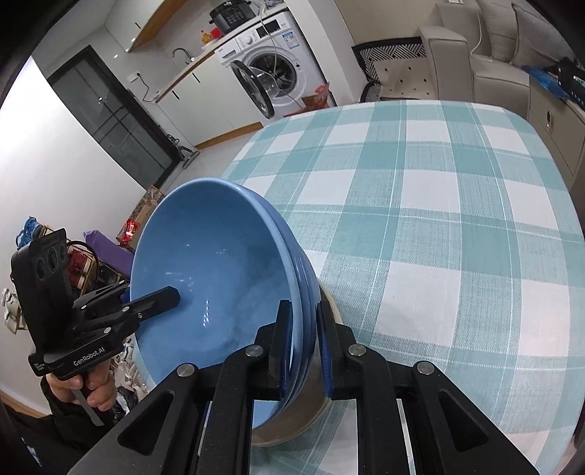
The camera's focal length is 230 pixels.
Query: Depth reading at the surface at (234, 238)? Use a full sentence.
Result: Looking through the camera, the surface at (234, 238) is about 16.6 cm away.
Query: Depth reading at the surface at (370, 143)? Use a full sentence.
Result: Looking through the camera, the surface at (370, 143) is about 33.0 cm away.
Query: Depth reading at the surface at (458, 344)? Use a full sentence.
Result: Looking through the camera, the surface at (458, 344) is about 14.9 cm away.
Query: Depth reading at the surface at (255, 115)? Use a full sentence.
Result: Looking through the camera, the surface at (255, 115) is about 157.6 cm away.
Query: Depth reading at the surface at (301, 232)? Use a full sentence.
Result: Looking through the camera, the surface at (301, 232) is about 28.9 cm away.
